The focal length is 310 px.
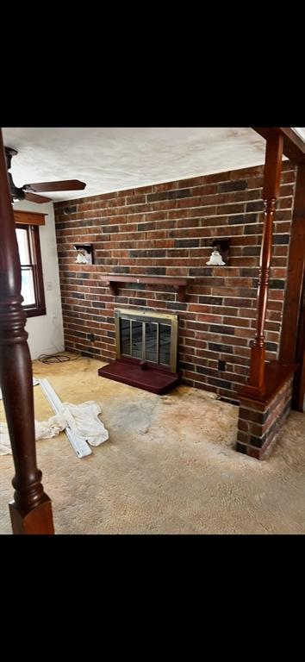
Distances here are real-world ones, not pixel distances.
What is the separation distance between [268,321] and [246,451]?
3.77 feet

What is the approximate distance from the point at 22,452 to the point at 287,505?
1.62 metres

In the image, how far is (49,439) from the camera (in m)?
2.55

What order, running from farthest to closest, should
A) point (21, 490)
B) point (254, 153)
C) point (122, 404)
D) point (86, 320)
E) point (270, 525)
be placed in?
point (86, 320) > point (122, 404) > point (254, 153) > point (270, 525) > point (21, 490)

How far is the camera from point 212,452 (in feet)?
7.63

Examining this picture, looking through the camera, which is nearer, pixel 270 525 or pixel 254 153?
pixel 270 525

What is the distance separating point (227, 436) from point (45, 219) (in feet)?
12.2

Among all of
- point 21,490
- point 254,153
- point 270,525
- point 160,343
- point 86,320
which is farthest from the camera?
point 86,320

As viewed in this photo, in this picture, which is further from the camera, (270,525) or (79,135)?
(79,135)

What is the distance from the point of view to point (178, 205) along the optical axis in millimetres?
3225

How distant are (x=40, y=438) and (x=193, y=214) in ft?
8.22

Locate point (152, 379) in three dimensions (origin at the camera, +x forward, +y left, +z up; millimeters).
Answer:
(3527, 5, -550)

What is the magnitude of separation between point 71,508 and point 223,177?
2.88 meters

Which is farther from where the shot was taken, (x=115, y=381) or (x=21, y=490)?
(x=115, y=381)

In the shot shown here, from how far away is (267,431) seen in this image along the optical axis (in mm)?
2268

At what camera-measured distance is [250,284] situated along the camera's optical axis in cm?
288

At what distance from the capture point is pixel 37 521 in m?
0.91

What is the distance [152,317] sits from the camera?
3678mm

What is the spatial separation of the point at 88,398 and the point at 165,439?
1.08 m

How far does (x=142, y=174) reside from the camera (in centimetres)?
301

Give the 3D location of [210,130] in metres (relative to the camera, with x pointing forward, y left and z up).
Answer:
(1.92, -0.36, 1.23)

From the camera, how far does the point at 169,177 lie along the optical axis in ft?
10.3

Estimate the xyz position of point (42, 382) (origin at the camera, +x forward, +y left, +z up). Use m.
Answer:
(3.63, 1.28, -0.60)
